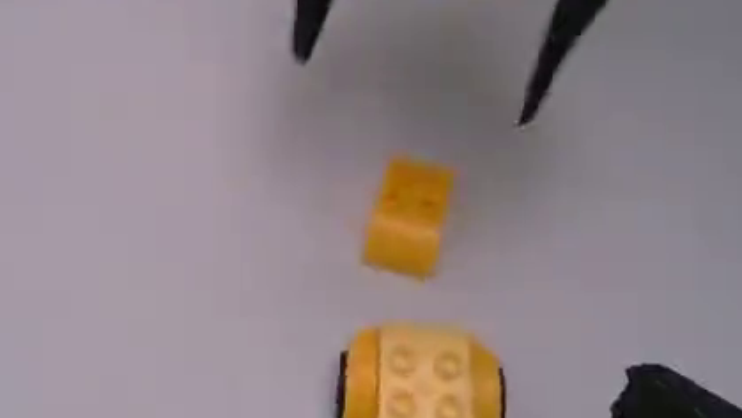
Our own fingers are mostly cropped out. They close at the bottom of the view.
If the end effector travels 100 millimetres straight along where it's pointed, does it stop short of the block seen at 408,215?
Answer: yes
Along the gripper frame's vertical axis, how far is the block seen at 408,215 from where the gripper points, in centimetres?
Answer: 8.7 down
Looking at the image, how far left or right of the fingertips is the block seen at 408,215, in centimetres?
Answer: 5.4 right
